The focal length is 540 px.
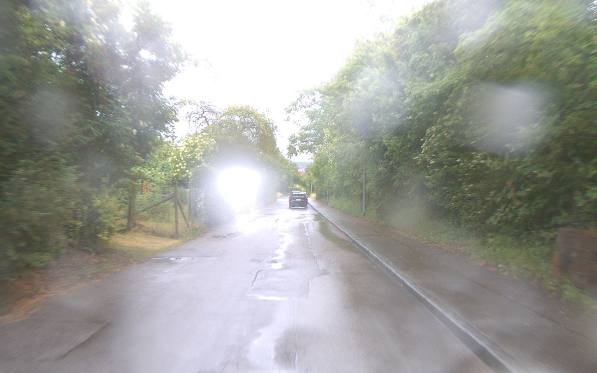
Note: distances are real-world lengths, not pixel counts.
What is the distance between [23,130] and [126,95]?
5.26 meters

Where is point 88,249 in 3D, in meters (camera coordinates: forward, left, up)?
(10.80, 4.17, -1.18)

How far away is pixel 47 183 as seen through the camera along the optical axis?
7321 millimetres

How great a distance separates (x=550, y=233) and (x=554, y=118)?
1.51 meters

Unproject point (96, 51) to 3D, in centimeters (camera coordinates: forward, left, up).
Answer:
(940, 348, 222)

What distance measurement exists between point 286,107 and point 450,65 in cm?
2400

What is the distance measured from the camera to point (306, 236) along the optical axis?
59.9ft

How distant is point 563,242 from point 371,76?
431 inches

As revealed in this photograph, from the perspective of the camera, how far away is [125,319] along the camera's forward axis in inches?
250

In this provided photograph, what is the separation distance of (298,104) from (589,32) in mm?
28755

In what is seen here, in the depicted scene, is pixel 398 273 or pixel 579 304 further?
pixel 398 273

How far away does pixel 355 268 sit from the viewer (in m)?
10.4

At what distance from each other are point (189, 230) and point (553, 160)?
11.7m

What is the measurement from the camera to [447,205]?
12838 millimetres

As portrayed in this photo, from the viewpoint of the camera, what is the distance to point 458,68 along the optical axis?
10324 mm

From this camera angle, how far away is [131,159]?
438 inches

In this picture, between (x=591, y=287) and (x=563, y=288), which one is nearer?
(x=591, y=287)

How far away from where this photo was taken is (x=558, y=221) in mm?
8386

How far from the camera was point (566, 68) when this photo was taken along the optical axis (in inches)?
236

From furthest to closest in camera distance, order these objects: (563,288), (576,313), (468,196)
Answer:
(468,196)
(563,288)
(576,313)

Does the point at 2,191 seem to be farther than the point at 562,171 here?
No

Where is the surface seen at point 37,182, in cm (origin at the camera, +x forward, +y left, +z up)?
(668, 320, 5)

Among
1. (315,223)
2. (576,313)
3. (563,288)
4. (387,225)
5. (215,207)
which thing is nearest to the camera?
(576,313)
